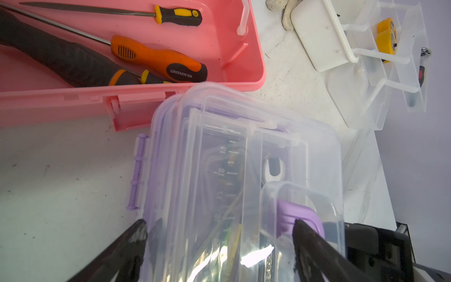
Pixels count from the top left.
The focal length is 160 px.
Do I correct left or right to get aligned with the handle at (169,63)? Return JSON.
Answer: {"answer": "left"}
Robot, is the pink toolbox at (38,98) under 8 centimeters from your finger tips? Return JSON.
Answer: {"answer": false}
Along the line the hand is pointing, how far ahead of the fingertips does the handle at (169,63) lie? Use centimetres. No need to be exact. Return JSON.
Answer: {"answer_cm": 13}
